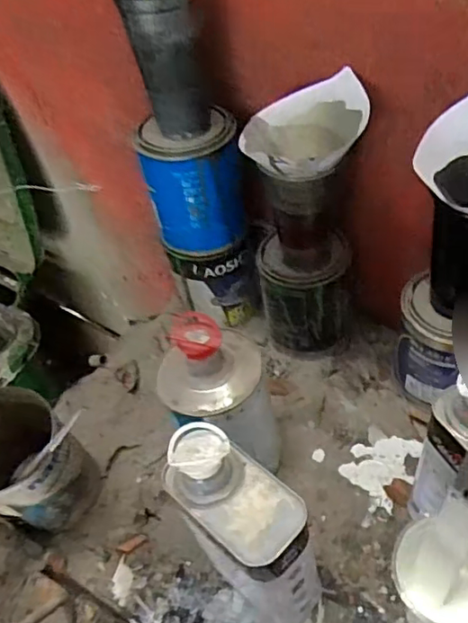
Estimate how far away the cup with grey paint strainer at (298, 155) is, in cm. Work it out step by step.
Opposite edges: (311, 84), (311, 268)
Real size ≈ 18.0 cm
Size in pixels = 268 - 84 = 184 px
Focal length ≈ 580 px
Depth = focal length * real size / size in pixels = 580 * 18.0 / 184 = 56.7 cm
